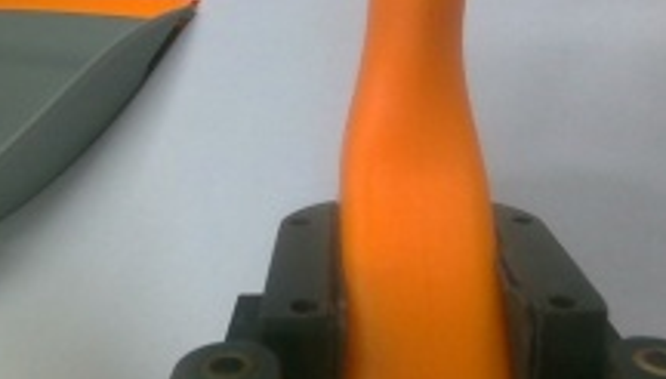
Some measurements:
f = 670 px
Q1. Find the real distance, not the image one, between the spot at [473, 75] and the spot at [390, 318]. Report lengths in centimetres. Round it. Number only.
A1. 12

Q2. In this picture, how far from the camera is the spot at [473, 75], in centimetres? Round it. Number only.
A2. 18

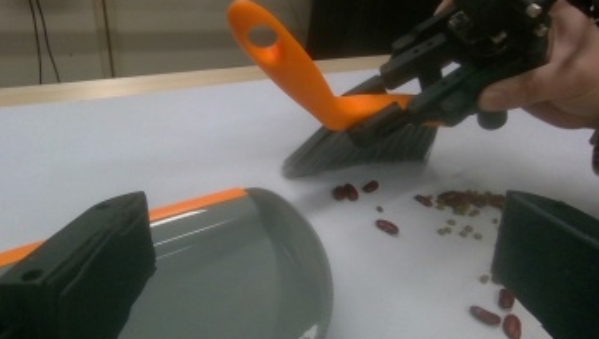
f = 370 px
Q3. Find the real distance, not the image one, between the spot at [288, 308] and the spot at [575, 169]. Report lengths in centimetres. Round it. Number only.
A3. 36

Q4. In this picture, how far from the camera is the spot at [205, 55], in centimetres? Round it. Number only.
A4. 159

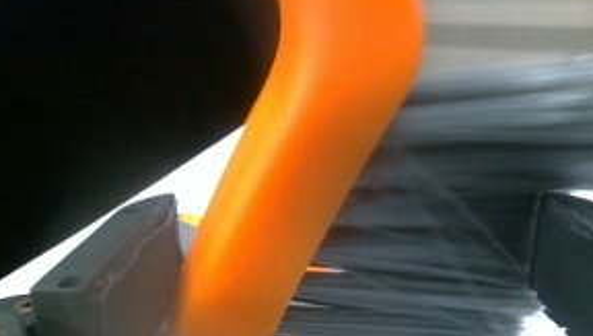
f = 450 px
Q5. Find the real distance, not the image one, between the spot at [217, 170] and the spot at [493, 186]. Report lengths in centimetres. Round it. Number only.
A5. 40

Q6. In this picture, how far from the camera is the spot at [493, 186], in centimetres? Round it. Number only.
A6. 9

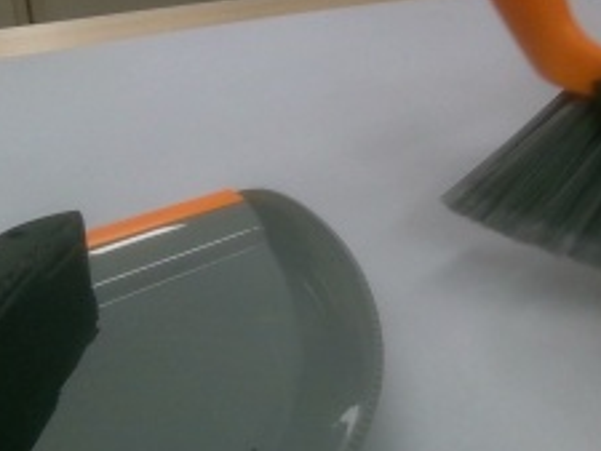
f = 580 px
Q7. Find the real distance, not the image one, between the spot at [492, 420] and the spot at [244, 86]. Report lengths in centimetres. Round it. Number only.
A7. 24

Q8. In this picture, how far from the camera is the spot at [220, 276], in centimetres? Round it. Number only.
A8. 23

